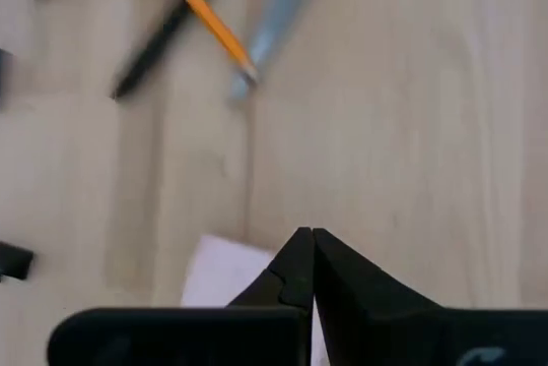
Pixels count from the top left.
How far should the end effector advance along its axis to be level with the orange pencil in cm? No need to be exact.
8 centimeters.
Q: in the tool frame, how should the end effector translate to align with the orange pencil in cm? No need to be exact.
Left 3 centimeters; up 6 centimeters.
